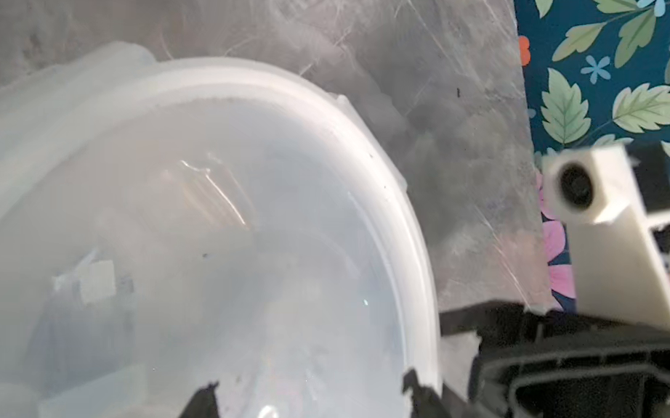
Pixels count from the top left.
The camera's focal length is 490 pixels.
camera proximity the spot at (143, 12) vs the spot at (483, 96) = the spot at (143, 12)
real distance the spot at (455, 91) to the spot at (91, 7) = 10.7 inches
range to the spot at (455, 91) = 14.5 inches
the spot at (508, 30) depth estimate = 17.7 inches
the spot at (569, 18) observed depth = 19.8 inches
